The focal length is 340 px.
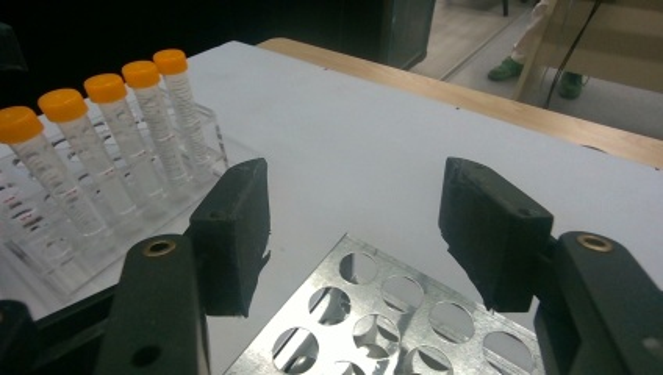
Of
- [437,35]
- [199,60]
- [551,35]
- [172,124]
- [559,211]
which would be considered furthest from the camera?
[437,35]

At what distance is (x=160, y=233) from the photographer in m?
0.268

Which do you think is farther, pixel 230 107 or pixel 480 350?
pixel 230 107

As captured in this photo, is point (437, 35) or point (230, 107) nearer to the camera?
point (230, 107)

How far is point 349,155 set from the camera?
13.60 inches

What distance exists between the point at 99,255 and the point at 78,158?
7.5 centimetres

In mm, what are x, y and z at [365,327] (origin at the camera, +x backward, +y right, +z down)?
(-141, 14, 58)

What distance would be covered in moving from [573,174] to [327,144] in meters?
0.241

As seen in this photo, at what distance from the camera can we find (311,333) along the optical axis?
0.455ft

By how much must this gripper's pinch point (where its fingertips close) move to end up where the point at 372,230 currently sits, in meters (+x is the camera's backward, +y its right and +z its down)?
(-0.162, 0.025, 0.026)

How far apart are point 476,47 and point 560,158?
2.435 meters

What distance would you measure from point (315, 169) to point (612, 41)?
137.9 centimetres

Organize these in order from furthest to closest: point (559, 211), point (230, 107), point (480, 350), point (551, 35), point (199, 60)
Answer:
1. point (551, 35)
2. point (199, 60)
3. point (230, 107)
4. point (559, 211)
5. point (480, 350)

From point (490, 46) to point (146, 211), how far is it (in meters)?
2.744

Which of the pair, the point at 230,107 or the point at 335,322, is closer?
the point at 335,322

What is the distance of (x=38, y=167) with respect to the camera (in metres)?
0.192

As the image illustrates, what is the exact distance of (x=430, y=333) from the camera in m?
0.138

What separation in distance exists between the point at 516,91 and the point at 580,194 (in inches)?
55.17

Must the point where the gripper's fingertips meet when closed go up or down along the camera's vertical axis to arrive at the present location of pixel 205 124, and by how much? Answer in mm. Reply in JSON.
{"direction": "up", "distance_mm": 59}

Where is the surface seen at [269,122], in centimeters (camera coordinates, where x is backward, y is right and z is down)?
(-39.1, -7.0, -7.6)

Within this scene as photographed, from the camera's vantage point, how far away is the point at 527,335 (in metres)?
0.138

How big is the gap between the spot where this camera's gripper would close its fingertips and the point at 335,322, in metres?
0.061

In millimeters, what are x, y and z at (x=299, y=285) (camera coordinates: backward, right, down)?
(-238, -22, 68)

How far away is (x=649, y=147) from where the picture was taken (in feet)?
1.265

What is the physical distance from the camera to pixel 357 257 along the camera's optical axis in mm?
172

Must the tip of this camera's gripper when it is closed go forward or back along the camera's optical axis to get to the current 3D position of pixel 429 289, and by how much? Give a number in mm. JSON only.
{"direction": "forward", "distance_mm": 41}

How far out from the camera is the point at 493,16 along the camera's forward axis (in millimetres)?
2956
